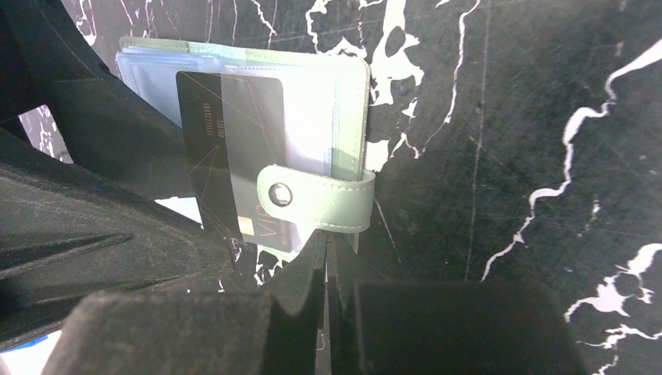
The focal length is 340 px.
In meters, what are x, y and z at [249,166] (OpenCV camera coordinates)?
(-0.039, -0.011, 0.159)

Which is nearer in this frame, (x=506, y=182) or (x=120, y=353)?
(x=120, y=353)

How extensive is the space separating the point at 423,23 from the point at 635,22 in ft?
0.167

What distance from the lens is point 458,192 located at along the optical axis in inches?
4.55

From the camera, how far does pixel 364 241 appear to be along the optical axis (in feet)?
0.487

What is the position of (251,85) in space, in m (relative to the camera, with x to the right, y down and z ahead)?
(-0.034, -0.045, 0.144)

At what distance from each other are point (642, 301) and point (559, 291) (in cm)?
2.0

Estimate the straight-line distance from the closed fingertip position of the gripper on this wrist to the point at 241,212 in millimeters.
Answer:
51

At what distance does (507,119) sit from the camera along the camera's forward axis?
3.90 inches

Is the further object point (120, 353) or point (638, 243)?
point (638, 243)

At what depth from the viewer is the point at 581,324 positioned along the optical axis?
10.6 centimetres

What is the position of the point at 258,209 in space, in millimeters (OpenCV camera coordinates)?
(-36, 9, 166)

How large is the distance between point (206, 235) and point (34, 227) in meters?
0.048

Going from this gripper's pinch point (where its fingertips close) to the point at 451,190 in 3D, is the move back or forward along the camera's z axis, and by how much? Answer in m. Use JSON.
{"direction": "back", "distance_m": 0.032}

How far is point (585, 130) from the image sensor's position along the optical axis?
89mm

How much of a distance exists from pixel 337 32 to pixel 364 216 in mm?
69

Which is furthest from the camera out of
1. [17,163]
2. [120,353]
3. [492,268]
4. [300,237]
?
[300,237]

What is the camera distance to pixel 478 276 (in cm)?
12.2

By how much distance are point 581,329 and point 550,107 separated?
2.81 inches

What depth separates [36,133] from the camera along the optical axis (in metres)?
0.395

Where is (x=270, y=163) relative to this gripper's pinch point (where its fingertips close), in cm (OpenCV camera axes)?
(-2.6, -3.1, 0.4)

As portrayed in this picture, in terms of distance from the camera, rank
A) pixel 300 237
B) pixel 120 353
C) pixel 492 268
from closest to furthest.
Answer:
pixel 120 353, pixel 492 268, pixel 300 237

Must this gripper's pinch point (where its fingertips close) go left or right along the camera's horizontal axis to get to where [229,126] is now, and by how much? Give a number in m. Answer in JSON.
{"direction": "left", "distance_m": 0.045}

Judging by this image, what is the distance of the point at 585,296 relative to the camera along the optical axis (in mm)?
103

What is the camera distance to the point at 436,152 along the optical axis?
115 mm

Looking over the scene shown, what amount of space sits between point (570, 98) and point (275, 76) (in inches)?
4.01

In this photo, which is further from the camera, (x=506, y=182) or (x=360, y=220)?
(x=360, y=220)
